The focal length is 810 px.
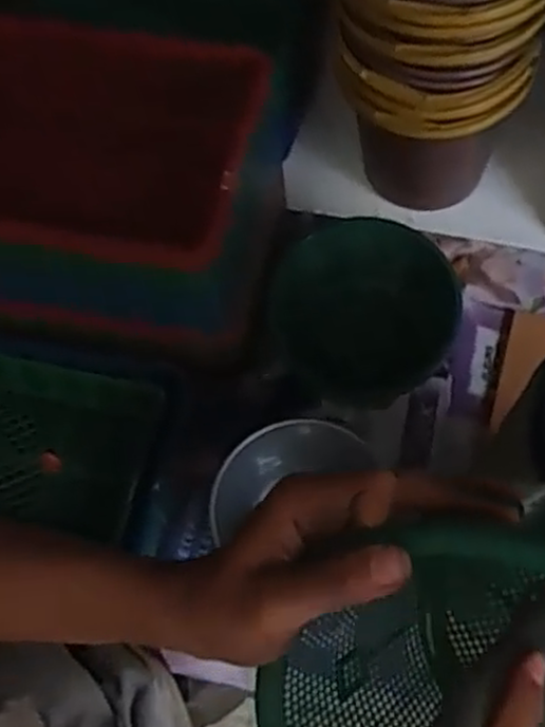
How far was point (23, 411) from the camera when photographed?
1.079m

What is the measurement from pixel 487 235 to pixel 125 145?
57.4 cm

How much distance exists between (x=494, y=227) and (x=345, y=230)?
0.888 feet

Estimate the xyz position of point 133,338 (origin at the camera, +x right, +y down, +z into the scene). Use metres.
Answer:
(-0.165, -0.030, 1.011)

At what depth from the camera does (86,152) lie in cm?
88.7

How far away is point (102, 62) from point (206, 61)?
112 millimetres

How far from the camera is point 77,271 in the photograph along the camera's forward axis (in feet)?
3.190

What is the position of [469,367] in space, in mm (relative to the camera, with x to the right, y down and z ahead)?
(287, 5, 1150)

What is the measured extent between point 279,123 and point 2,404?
1.850ft

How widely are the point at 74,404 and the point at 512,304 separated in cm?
63.5

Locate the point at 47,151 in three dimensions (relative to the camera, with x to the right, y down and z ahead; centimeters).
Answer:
(-23.4, -22.4, 88.8)

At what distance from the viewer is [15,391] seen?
3.552 ft

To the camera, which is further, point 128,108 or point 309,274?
point 309,274

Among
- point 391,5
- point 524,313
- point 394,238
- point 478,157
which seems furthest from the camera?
point 478,157

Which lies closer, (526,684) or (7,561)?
(526,684)

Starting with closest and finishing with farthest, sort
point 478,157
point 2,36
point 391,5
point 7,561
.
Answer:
point 7,561, point 391,5, point 2,36, point 478,157

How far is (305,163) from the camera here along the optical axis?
120.8cm

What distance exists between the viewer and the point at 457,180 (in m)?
1.410

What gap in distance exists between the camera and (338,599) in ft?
1.076

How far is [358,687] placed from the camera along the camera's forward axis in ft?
1.465

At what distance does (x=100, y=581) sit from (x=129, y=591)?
1.6 centimetres

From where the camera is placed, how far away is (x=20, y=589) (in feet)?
1.375

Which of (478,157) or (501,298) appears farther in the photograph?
(478,157)
